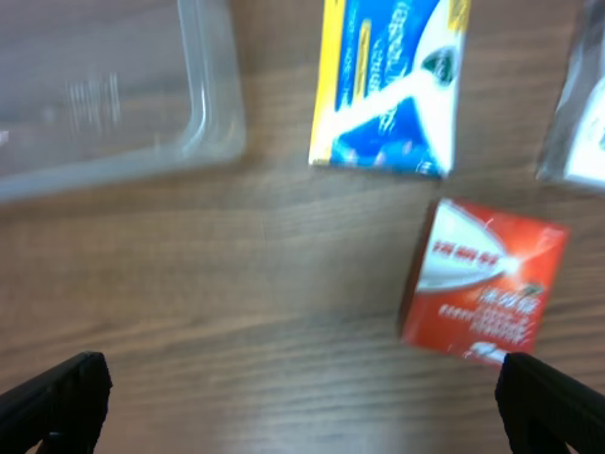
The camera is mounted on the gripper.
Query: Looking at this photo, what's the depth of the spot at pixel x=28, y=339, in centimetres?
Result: ~31.6 cm.
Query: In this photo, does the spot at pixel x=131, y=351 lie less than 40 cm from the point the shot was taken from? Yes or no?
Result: Yes.
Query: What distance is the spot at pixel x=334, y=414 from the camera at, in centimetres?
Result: ~27.9 cm.
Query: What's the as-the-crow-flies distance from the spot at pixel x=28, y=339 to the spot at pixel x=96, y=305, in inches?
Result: ~2.7 in.
